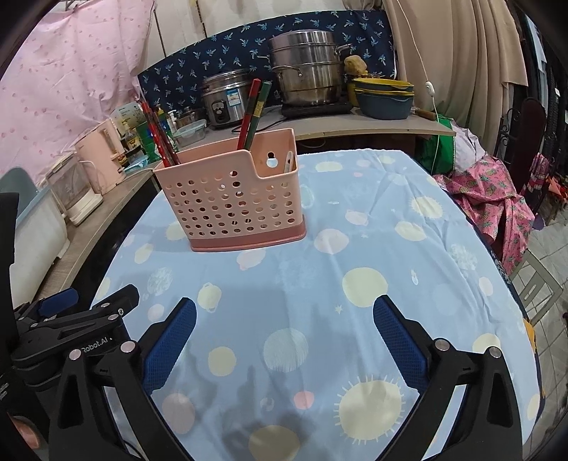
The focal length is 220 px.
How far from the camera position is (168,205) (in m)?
0.460

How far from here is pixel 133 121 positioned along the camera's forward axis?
886mm

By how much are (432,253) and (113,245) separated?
82.0 cm

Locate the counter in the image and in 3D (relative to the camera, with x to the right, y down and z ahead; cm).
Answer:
[320,284], at (4.1, 5.4, 25.4)

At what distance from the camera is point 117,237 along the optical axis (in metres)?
0.574

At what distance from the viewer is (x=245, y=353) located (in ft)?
0.679

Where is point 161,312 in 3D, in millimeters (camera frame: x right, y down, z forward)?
(-171, 102, 257)

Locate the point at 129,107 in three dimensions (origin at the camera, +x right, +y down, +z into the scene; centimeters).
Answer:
(-89.6, -75.4, 85.7)

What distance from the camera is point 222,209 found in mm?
277

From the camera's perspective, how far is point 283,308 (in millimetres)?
240

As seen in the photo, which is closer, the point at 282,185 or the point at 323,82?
the point at 282,185

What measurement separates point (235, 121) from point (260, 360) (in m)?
0.924

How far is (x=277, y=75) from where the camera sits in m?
0.688

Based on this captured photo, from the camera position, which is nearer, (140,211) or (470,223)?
(470,223)

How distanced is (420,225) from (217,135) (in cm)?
80.5

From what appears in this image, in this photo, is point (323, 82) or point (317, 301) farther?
point (323, 82)

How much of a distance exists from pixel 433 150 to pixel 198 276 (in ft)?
3.061

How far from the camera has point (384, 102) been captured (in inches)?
23.31
